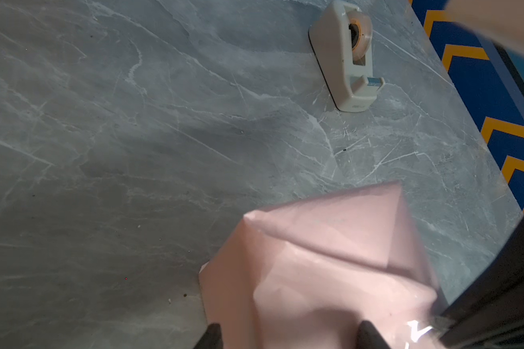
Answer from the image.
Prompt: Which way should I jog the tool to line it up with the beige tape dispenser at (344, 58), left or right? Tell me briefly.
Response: right

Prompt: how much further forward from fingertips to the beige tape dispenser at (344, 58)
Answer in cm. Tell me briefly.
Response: Estimated 27.6 cm.

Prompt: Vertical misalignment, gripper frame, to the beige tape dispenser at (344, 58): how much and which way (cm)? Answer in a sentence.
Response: Move 7.1 cm up.

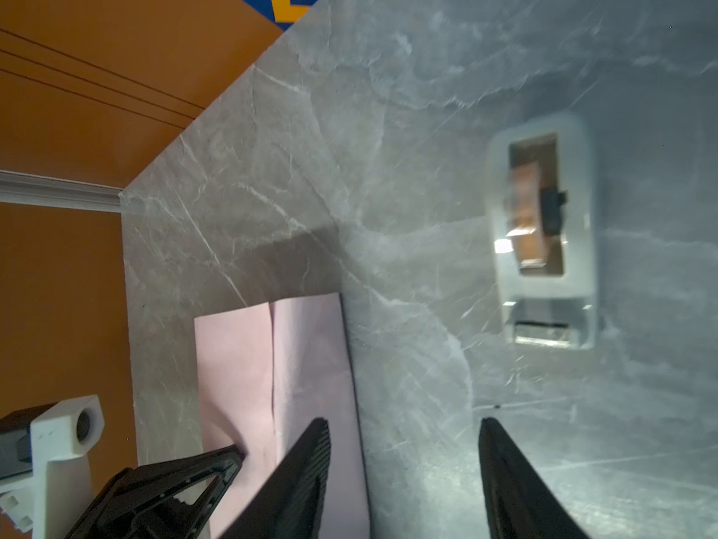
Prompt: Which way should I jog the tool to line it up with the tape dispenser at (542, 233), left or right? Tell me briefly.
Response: right

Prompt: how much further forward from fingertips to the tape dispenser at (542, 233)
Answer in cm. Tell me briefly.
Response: Estimated 7.4 cm.

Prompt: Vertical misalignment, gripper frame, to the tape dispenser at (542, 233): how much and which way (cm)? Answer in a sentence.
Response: Move 3.2 cm up.

